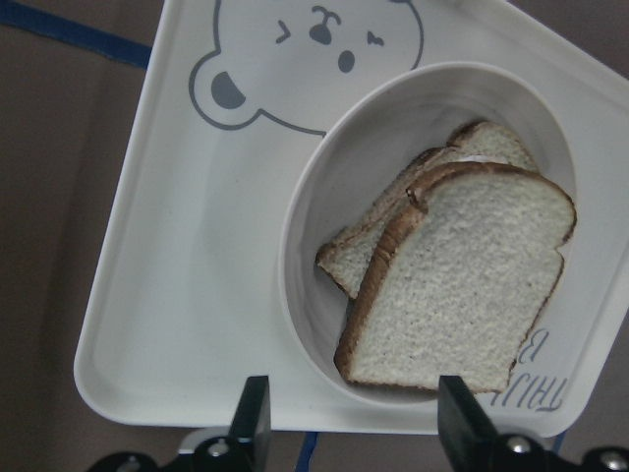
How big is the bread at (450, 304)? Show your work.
Real size ≈ 12.9 cm
Edge pixels: (419, 386), (505, 166)
Size in pixels = √((505 - 419)² + (386 - 166)²) = 236 px
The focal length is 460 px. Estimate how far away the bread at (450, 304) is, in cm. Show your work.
Depth = focal length × real size / size in pixels = 460 × 12.9 / 236 = 25.1 cm
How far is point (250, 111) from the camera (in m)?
0.220
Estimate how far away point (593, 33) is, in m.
0.288
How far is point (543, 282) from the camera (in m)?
0.251
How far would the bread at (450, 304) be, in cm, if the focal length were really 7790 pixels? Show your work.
Depth = focal length × real size / size in pixels = 7790 × 12.9 / 236 = 425.8 cm
